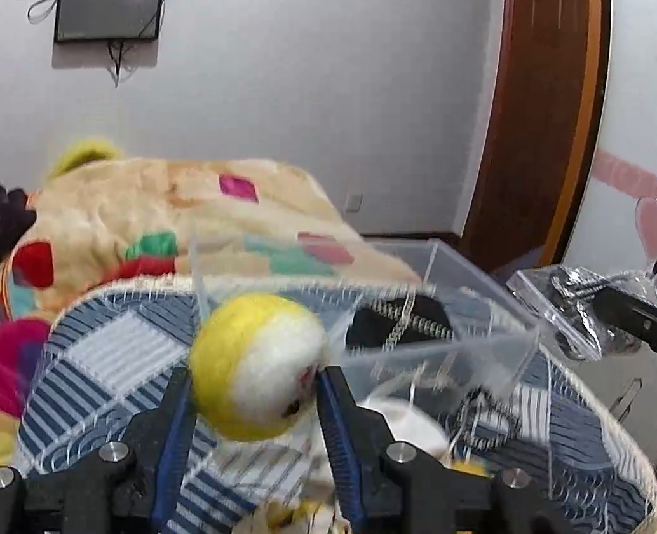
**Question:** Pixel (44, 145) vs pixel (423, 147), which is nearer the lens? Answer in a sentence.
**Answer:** It's pixel (44, 145).

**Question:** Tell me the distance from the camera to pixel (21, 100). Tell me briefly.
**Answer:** 40.7 inches.

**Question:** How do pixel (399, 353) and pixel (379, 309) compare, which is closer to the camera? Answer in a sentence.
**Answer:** Pixel (399, 353) is the nearer one.

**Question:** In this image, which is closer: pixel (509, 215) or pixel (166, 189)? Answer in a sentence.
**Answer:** The nearer one is pixel (166, 189).

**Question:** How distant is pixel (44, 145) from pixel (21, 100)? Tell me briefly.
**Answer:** 8.6 inches

